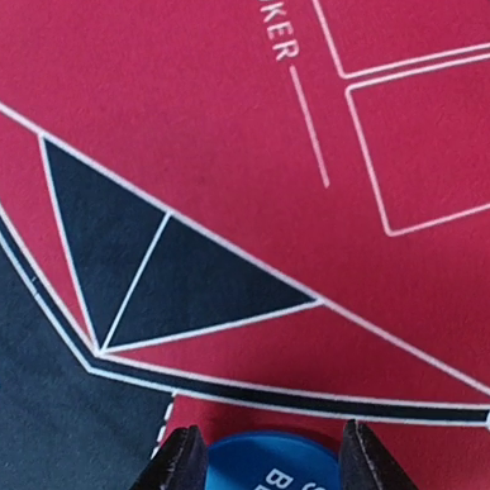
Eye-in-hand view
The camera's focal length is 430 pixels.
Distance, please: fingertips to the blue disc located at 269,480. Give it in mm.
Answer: 13 mm from the fingertips.
